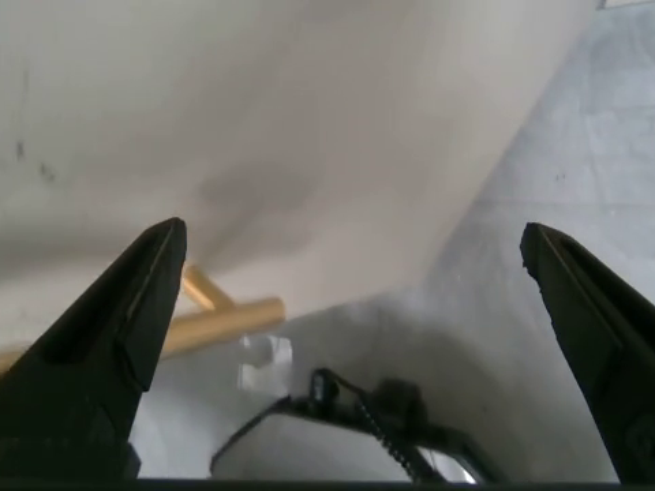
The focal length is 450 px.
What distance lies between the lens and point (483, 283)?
2.276ft

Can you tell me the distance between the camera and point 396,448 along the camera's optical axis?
0.487m

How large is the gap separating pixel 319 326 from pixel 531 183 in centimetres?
42.4

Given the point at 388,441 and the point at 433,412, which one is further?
the point at 433,412

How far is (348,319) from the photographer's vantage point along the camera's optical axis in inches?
31.01

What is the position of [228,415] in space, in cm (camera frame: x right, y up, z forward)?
(-19.8, -33.8, 88.7)

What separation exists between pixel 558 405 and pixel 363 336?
1.021 feet

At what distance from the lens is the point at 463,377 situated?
70.5 cm

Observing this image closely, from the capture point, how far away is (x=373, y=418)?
51.0cm

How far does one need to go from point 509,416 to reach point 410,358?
170 mm

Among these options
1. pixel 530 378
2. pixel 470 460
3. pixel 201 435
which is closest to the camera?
pixel 470 460

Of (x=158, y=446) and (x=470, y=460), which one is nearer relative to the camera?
(x=470, y=460)

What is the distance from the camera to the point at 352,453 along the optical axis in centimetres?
51.5

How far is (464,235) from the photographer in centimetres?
70.8

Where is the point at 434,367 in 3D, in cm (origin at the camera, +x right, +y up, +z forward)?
(17.3, -19.7, 72.3)

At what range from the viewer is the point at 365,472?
1.682 ft

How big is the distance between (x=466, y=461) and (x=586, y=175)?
0.430 meters
